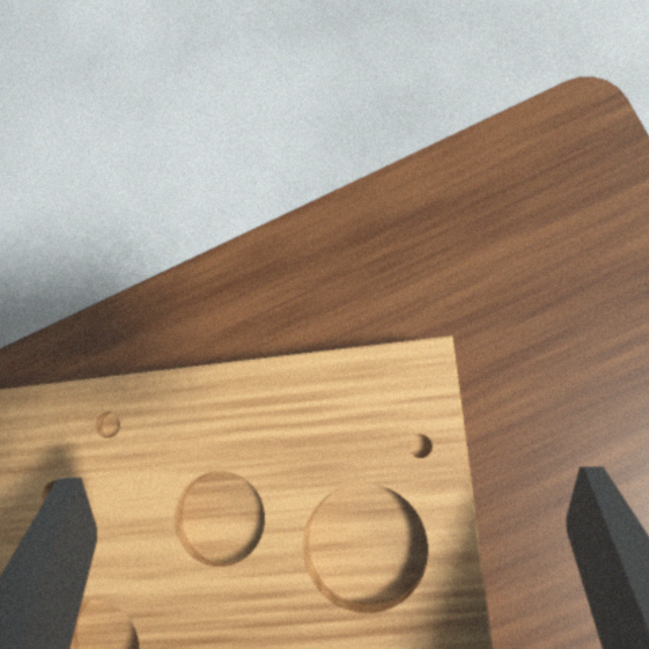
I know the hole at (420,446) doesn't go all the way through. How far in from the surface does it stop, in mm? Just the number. 5
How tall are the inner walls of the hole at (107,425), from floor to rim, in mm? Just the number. 4
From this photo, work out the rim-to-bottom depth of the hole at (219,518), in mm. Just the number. 5
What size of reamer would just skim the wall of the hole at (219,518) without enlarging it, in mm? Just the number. 20
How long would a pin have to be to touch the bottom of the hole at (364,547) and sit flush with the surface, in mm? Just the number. 9
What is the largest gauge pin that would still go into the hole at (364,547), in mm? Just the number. 27
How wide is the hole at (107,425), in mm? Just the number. 6
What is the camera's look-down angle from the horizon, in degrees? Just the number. 78
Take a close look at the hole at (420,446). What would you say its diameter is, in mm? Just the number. 5
